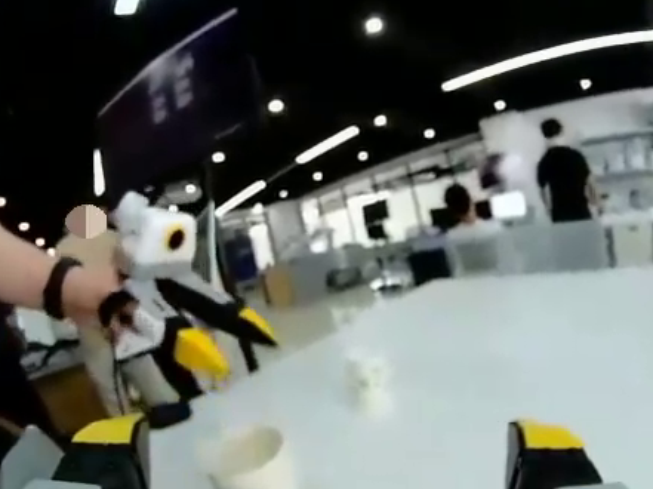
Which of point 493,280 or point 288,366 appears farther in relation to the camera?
point 493,280

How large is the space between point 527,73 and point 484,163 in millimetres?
2379

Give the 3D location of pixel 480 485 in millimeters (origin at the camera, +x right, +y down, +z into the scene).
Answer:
(150, 224, 207)

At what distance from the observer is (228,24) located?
0.580 m

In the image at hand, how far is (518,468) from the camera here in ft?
0.203

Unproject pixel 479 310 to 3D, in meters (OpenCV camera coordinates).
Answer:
(0.403, 0.164, 0.746)

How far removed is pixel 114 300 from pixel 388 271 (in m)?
5.375

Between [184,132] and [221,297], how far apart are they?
1.738 ft

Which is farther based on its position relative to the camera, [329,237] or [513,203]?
[329,237]

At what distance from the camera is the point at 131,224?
259mm

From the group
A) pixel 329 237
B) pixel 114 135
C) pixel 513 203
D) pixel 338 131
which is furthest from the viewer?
pixel 329 237

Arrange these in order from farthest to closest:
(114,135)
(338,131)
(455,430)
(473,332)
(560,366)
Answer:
(338,131)
(114,135)
(473,332)
(560,366)
(455,430)

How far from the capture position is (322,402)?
474mm

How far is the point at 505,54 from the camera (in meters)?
2.745

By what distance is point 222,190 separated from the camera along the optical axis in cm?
550.9

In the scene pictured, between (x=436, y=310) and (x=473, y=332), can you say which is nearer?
(x=473, y=332)

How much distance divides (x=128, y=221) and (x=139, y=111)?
649mm

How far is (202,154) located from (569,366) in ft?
2.724

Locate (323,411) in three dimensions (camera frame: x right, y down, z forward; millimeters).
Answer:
(-5, 259, 442)

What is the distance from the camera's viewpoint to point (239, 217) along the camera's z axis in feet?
18.178

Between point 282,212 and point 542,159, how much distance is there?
4364 millimetres

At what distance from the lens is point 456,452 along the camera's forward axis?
0.268 meters

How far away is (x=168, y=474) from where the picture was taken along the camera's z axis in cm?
30.5
